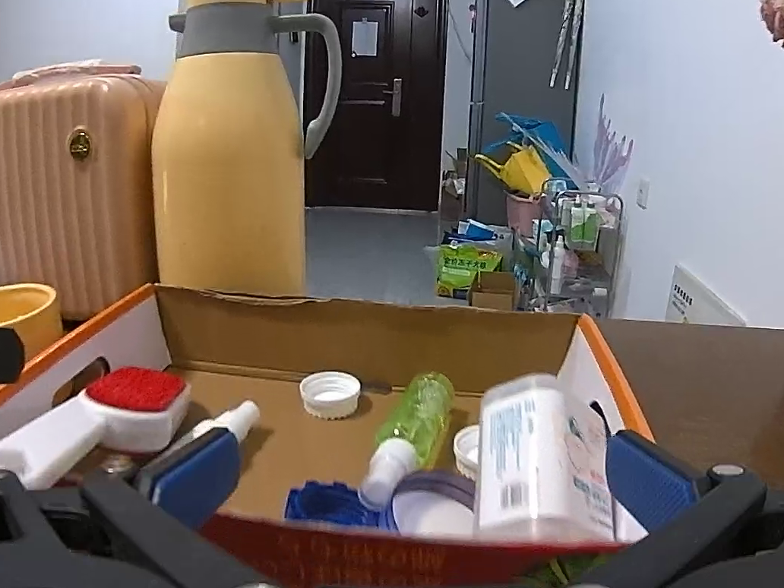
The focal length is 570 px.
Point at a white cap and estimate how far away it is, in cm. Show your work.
Position in the image: (330, 395)
Edges: (300, 395), (361, 395)
Size in pixels = 361 - 300 = 61 px
Real size ≈ 4.1 cm
Depth = focal length * real size / size in pixels = 570 * 4.1 / 61 = 38.3 cm
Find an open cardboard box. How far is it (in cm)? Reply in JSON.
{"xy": [606, 361], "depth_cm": 31.5}
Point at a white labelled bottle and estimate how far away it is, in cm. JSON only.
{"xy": [538, 452], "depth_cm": 21.1}
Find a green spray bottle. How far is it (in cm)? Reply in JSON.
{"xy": [416, 422], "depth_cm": 31.8}
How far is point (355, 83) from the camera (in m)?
4.44
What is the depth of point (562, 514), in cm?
19.4
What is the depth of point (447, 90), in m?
4.38
